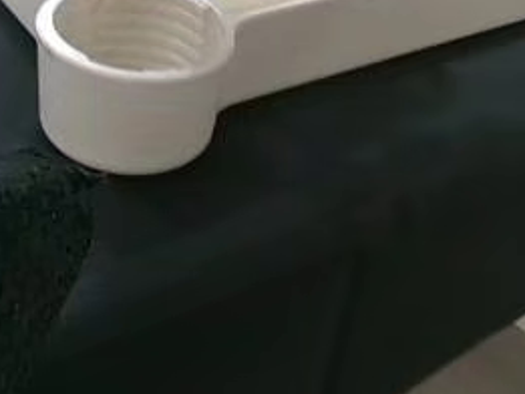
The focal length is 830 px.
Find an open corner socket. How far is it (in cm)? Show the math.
Position in the image: (133, 41)
Edge pixels: (41, 77), (222, 77)
Size in pixels = 222 − 41 = 181 px
Actual size ≈ 5.0 cm
Depth = focal length × actual size ÷ size in pixels = 830 × 5.0 ÷ 181 = 22.9 cm
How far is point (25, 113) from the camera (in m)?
0.26
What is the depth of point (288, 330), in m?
0.24
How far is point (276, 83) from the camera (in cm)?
28.6
